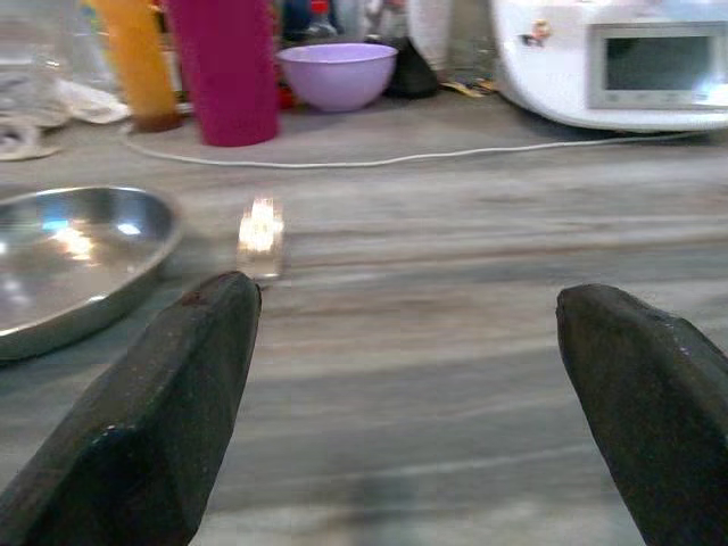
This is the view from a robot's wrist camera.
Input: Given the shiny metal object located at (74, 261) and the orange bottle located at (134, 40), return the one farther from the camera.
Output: The orange bottle
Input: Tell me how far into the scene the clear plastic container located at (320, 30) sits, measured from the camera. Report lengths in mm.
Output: About 616 mm
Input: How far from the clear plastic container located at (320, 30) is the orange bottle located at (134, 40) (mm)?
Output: About 246 mm
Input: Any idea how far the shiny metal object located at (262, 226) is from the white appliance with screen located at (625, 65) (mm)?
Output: About 380 mm
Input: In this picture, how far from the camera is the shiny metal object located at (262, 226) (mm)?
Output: About 278 mm
